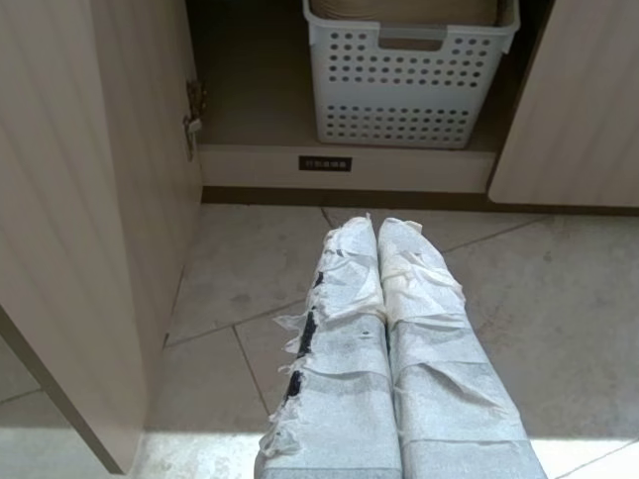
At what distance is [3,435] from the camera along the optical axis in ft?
2.42

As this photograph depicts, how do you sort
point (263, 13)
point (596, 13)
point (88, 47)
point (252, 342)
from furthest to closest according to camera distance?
point (263, 13)
point (252, 342)
point (596, 13)
point (88, 47)

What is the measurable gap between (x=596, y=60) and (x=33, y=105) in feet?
1.94

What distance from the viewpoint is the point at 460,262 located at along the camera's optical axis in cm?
91.4

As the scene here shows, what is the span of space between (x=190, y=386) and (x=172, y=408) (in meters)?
0.03

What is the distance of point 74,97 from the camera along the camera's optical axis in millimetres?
470

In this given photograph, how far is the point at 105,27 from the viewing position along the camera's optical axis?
528 mm

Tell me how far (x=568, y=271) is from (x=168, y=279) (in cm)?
54.9

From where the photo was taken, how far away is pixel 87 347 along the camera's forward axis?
1.706 feet

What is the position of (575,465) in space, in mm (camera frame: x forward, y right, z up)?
(732, 298, -264)

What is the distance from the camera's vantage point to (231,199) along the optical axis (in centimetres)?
95.7

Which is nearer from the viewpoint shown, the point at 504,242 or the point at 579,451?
the point at 579,451

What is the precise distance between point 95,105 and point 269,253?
0.43 m

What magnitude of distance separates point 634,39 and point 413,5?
25.0cm

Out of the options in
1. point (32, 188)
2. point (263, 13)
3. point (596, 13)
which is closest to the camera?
point (32, 188)

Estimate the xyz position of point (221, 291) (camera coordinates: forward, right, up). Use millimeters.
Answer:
(873, -133, -71)

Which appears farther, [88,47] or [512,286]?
[512,286]

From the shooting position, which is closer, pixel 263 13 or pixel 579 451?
pixel 579 451

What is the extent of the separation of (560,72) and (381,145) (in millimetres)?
258

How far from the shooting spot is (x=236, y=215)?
0.95m

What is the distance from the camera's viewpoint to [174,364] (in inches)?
31.66

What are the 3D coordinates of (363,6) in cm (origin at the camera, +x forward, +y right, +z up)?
(77.9, 5.1, 27.5)

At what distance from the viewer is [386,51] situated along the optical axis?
0.81 meters
